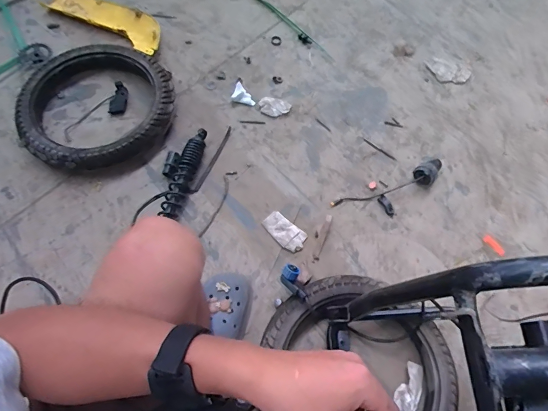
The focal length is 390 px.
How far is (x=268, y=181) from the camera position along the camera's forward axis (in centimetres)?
91.6

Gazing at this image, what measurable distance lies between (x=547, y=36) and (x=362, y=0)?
0.548 metres

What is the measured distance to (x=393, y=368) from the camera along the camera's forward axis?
75.9 centimetres

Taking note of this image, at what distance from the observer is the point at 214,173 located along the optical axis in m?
0.900

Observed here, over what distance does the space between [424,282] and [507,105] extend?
77.8cm

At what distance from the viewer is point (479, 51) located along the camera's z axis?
1100 millimetres

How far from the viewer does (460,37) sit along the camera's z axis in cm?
112.5

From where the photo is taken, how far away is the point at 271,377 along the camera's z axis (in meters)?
0.294

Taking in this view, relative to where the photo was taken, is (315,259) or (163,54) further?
(163,54)

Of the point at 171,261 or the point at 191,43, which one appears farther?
the point at 191,43

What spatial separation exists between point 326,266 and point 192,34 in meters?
0.742

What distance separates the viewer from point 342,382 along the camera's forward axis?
0.289 m

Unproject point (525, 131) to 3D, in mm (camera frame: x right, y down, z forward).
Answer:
(651, -192, 998)

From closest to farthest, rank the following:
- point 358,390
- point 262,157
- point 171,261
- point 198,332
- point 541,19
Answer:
point 358,390, point 198,332, point 171,261, point 262,157, point 541,19

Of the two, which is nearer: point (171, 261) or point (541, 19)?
point (171, 261)

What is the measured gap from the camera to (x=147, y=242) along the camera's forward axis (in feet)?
1.275

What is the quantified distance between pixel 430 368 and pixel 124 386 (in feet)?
1.983

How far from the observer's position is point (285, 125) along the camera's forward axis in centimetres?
97.9

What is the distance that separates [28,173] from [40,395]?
0.678 m

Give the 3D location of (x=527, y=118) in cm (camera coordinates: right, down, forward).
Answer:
(66.9, -23.1, 101.4)

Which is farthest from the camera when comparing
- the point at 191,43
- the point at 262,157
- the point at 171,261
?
the point at 191,43

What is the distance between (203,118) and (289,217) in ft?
1.187

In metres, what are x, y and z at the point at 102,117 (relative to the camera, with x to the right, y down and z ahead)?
(-0.413, -0.213, 0.928)
